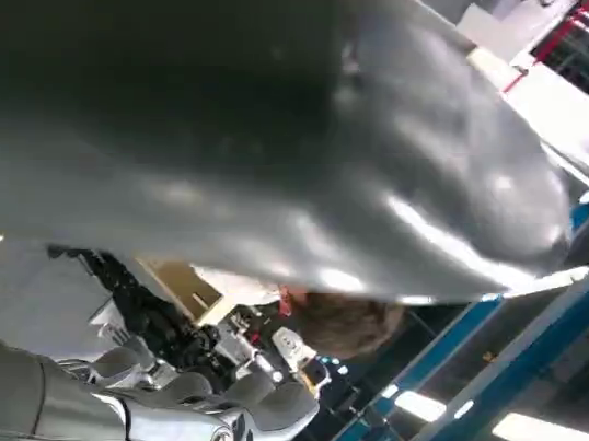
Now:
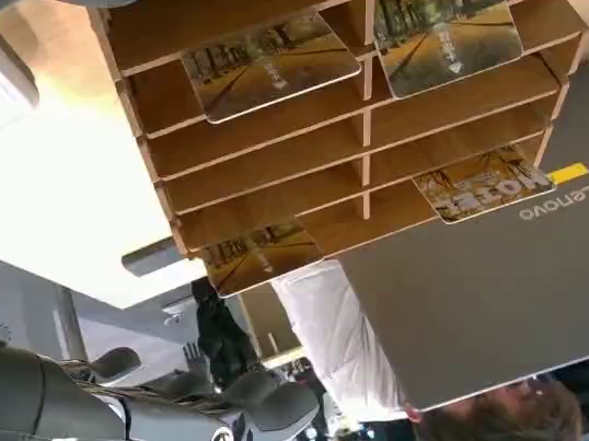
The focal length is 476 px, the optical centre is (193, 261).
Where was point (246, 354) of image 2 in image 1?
[177, 320]
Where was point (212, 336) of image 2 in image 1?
[136, 315]
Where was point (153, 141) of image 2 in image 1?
out of view
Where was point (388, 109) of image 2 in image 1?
out of view
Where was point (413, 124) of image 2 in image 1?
out of view
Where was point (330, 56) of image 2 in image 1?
out of view
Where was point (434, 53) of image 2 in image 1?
out of view
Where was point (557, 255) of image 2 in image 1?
out of view
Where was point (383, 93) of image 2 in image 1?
out of view
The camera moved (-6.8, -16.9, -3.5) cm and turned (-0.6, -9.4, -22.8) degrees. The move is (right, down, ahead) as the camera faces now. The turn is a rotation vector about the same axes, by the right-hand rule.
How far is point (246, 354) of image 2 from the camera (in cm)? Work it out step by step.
In image 1: (177, 320)
Lens distortion: small
Corrected for the turn = (177, 320) rotated by (0.6, 9.4, 22.8) degrees = (233, 320)
Parallax in y = 320 - 354 = -34 px
Pixels from centre = 320 - 261 = 59 px
Depth = (focal length * move down - pixels from centre * move ahead) / parallax = (476 * (-16.9) - 59 * (-3.5)) / (-34) = (-8044.4 - (-206.5)) / (-34) = -7837.9 / (-34) = 230.5 cm
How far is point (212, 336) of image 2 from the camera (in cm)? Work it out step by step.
In image 1: (136, 315)
Lens distortion: small
Corrected for the turn = (136, 315) rotated by (0.6, 9.4, 22.8) degrees = (197, 299)
Parallax in y = 299 - 336 = -37 px
Pixels from centre = 299 - 261 = 38 px
Depth = (focal length * move down - pixels from centre * move ahead) / parallax = (476 * (-16.9) - 38 * (-3.5)) / (-37) = (-8044.4 - (-133)) / (-37) = -7911.4 / (-37) = 213.8 cm
